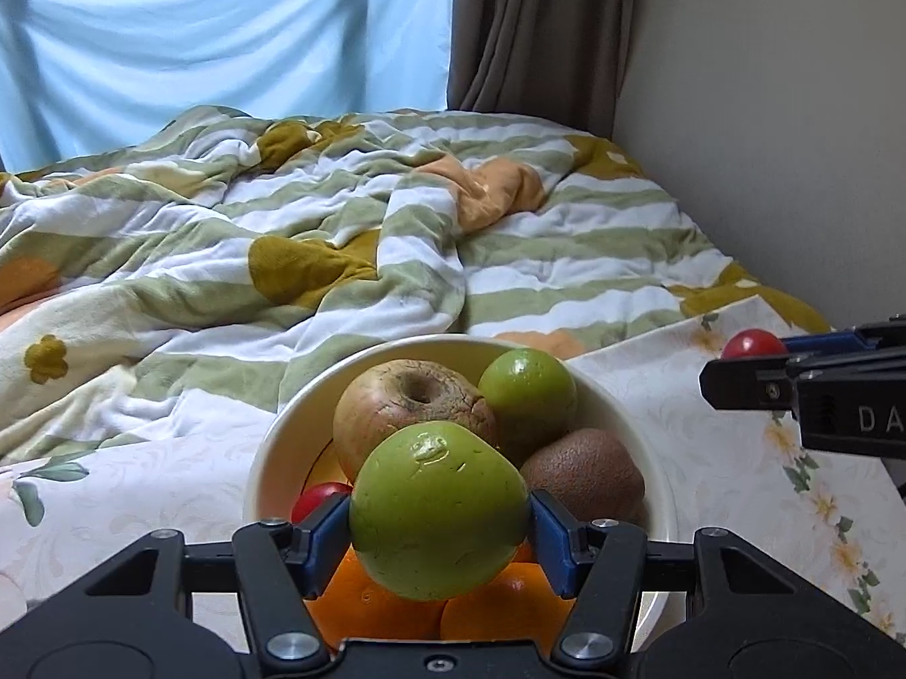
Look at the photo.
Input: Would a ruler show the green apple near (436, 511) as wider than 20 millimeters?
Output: Yep.
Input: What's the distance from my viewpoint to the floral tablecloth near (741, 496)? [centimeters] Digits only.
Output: 25.6
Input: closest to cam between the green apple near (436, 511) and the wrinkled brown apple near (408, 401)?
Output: green apple
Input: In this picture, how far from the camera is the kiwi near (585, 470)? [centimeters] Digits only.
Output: 21.2
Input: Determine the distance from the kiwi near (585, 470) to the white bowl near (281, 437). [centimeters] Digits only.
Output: 14.0
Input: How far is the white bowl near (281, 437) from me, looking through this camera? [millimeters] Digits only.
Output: 225
